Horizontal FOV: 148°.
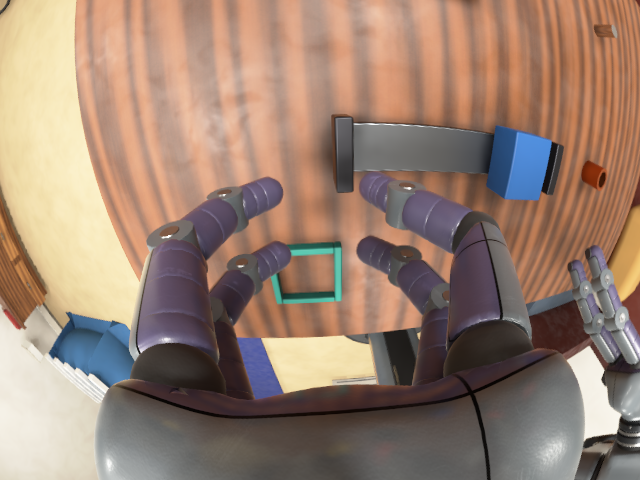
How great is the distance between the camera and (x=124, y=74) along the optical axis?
152 millimetres

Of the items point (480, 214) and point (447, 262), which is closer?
point (480, 214)

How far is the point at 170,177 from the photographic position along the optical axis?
21.6cm

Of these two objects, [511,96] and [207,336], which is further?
[511,96]

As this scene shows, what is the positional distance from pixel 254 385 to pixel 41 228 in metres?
2.41

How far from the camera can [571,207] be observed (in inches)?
9.50

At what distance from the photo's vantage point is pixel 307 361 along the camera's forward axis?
1813 millimetres

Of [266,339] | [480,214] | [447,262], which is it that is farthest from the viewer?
[266,339]

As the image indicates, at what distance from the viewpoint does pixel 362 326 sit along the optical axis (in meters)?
0.34

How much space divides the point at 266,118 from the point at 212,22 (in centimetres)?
10.8

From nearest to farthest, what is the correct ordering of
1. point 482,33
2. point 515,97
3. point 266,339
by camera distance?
1. point 482,33
2. point 515,97
3. point 266,339

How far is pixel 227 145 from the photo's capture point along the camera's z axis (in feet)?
0.67

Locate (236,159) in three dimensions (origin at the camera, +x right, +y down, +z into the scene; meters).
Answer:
(-0.077, -0.074, 0.212)

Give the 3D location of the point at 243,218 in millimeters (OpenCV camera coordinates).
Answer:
(-39, -11, 121)

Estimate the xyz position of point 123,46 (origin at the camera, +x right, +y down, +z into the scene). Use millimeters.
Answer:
(-195, -192, 135)

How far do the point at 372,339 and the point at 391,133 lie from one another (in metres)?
1.08

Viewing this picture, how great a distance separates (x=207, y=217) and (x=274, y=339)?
1.72m

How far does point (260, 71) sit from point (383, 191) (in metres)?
0.15

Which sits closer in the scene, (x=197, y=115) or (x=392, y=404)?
(x=392, y=404)

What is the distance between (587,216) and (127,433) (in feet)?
1.81

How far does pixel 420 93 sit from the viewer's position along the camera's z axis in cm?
18.2

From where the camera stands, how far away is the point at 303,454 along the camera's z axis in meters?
0.02

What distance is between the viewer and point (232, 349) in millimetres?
94
